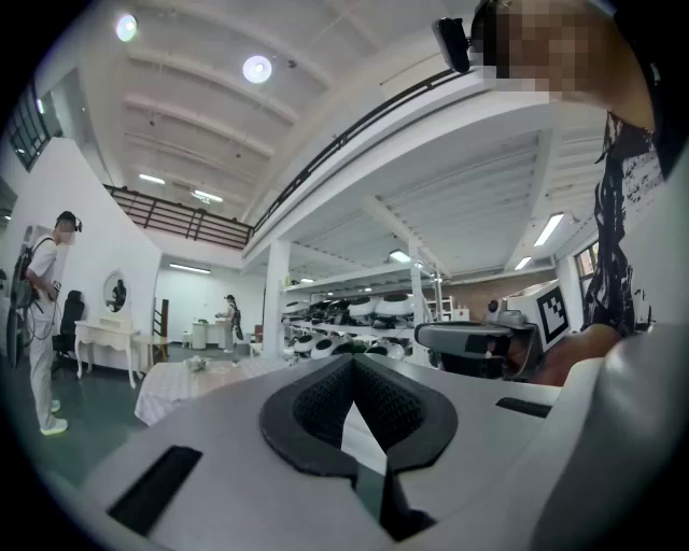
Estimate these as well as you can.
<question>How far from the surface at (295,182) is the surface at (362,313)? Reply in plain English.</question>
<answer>Somewhere around 2.88 m.</answer>
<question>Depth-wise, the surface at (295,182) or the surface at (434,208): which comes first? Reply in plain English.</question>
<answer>The surface at (434,208) is closest.</answer>
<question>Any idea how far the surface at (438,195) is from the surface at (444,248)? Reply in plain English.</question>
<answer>It's about 1.78 m.</answer>
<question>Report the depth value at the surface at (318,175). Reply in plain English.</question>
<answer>Somewhere near 1.63 m.</answer>
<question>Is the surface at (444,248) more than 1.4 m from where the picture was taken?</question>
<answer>Yes</answer>
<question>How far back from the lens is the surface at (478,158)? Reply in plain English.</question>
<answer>That's 1.13 m.</answer>
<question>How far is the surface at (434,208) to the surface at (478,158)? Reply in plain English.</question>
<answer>Approximately 0.88 m.</answer>
